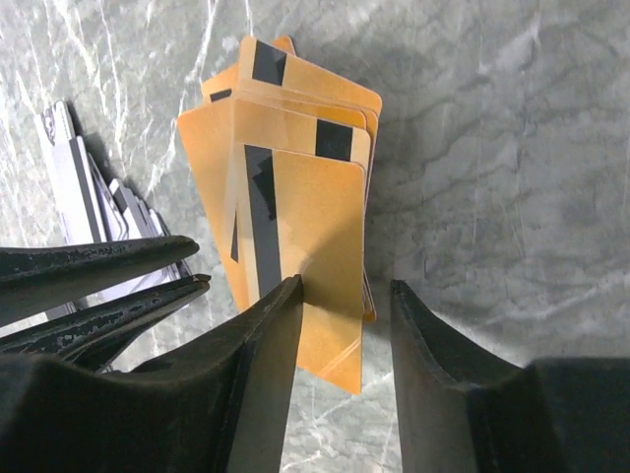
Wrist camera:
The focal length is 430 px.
quick q: the gold-orange plastic credit card at [315, 227] under 6.6 cm from the cam?
no

Looking at this photo, what's the depth of the spot at pixel [455, 302]? Answer in cm.
13.7 cm

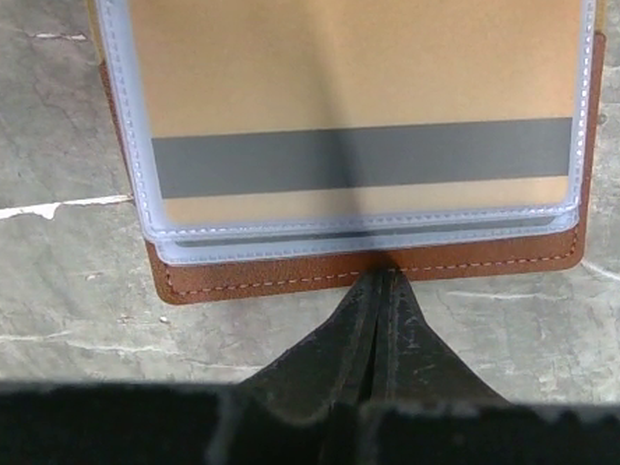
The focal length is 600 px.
quick q: the spot at pixel [43, 356] under 33 cm from the cam?
yes

Looking at this photo, what's the depth of the spot at pixel [17, 158]? Answer in cm.
14.4 cm

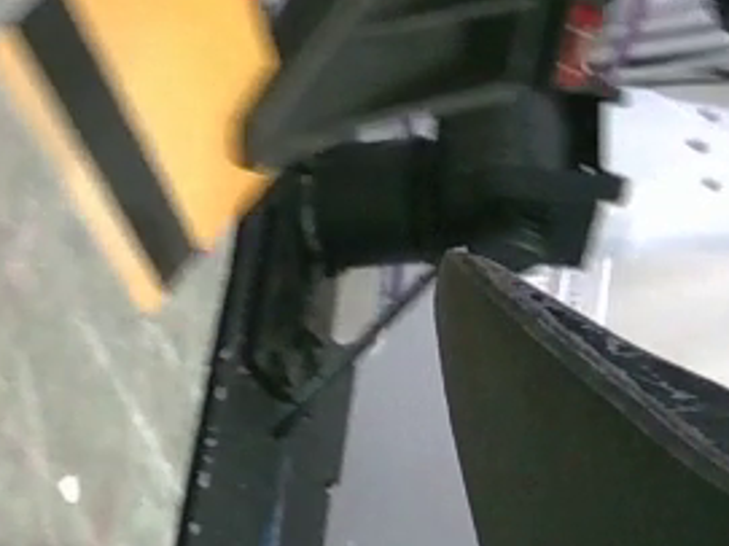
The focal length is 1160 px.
quick q: the gold card at [130, 98] under 10 cm from the cam?
no

Looking at this photo, what's the depth of the spot at pixel [512, 160]? Answer in cm.
51.3 cm

